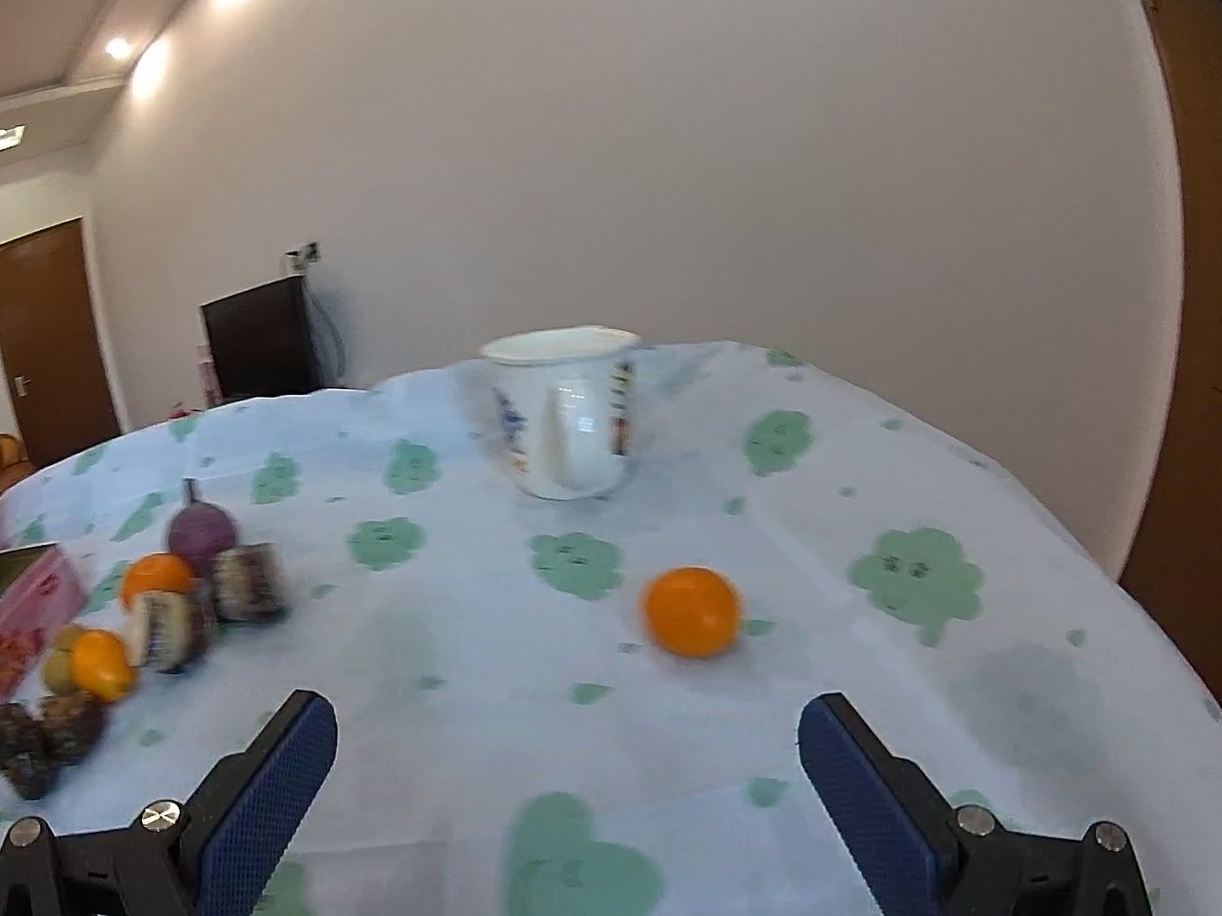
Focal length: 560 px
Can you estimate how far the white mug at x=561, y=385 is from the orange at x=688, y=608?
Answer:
approximately 6.2 inches
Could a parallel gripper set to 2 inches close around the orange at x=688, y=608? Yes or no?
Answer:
yes
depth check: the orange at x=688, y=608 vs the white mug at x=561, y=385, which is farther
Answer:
the white mug
